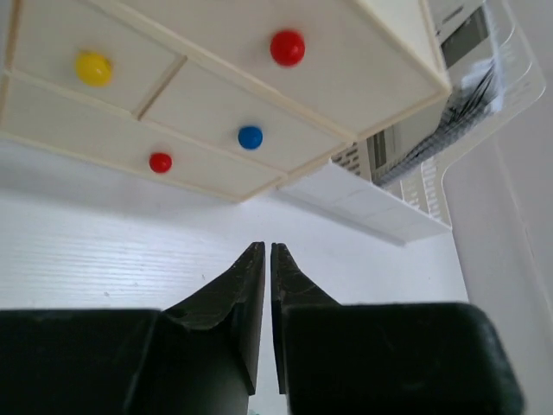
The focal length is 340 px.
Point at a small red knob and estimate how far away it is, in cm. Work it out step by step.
Position in the image: (287, 43)
Edge pixels: (270, 48), (304, 48)
Size in the image = 304 - 270 = 34 px
Actual size ≈ 1.8 cm
Depth = focal length * actual size / size in the image = 340 * 1.8 / 34 = 18.0 cm
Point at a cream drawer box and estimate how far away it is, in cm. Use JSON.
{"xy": [39, 117], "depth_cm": 23.2}
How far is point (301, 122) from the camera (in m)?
0.25
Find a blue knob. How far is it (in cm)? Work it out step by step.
Position in the image: (251, 134)
Edge pixels: (250, 125), (250, 150)
Size in the image = 150 - 125 = 25 px
Actual size ≈ 1.8 cm
Depth = focal length * actual size / size in the image = 340 * 1.8 / 25 = 24.5 cm
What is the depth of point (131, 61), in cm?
19.1
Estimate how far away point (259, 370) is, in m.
0.06
